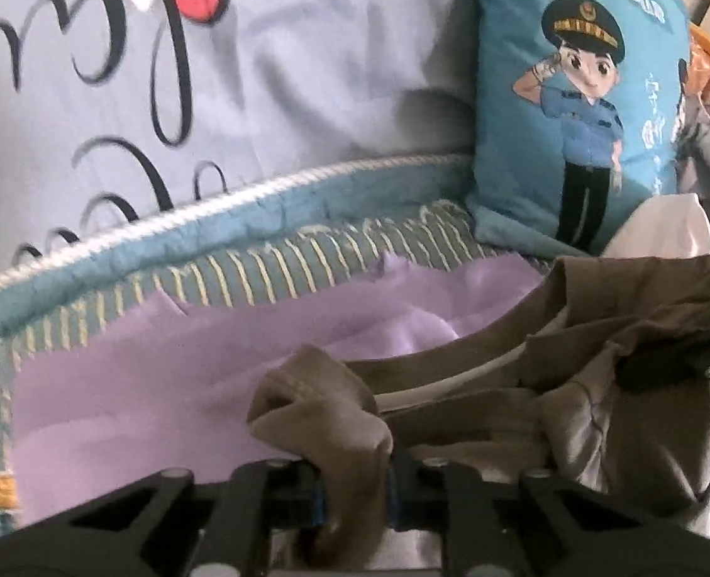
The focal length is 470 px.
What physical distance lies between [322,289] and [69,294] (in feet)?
0.645

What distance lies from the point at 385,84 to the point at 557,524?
0.382m

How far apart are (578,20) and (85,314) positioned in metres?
0.485

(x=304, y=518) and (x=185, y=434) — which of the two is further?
(x=185, y=434)

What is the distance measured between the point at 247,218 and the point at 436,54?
225mm

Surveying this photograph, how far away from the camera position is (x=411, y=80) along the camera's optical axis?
393 millimetres

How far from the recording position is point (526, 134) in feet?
1.259

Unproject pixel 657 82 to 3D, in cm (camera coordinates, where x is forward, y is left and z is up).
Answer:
(42.5, -34.0, 24.7)

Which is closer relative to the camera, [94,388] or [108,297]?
[94,388]

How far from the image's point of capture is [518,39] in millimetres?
365

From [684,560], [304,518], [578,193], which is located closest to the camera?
[684,560]

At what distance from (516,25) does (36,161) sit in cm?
40.2

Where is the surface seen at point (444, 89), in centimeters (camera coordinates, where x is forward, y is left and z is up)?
(41.5, -8.2, 18.8)

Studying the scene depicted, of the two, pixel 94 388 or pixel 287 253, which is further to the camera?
pixel 287 253

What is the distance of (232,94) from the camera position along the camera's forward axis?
12.55 inches

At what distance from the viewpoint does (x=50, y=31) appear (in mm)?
231

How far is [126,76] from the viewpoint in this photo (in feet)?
0.907

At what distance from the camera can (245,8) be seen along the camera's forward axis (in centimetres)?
28.4

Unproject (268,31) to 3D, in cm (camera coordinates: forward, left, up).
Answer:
(30.1, 6.2, 18.5)

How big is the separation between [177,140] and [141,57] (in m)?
0.070

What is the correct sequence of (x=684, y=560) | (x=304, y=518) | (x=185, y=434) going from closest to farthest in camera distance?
1. (x=684, y=560)
2. (x=304, y=518)
3. (x=185, y=434)

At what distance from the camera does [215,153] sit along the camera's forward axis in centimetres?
33.9

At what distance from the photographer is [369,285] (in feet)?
1.067
